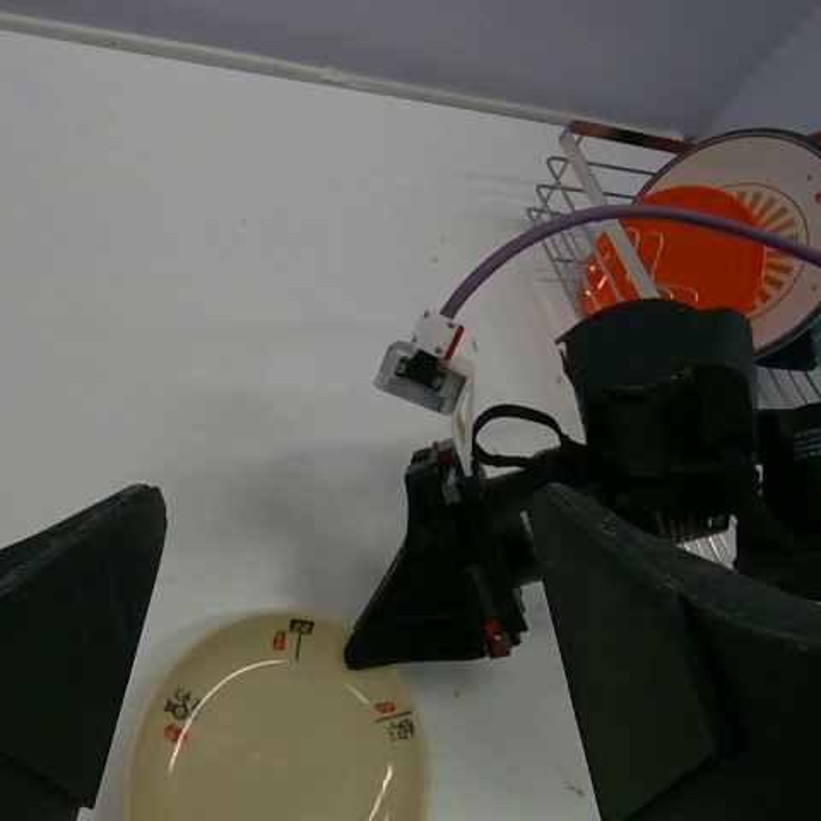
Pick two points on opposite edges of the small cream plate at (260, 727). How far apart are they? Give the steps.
True size ≈ 14.4 cm
Edges: (144, 715), (418, 715)
Apparent size = 418 - 144 = 274 px
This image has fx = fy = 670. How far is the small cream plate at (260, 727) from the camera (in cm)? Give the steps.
Depth = focal length · true size / apparent size = 670 · 14.4 / 274 = 35.2 cm
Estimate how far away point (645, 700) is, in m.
0.091
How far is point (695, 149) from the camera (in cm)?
58.2
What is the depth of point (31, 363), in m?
0.390
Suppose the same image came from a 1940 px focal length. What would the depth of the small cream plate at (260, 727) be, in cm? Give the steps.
Depth = focal length · true size / apparent size = 1940 · 14.4 / 274 = 102.0 cm
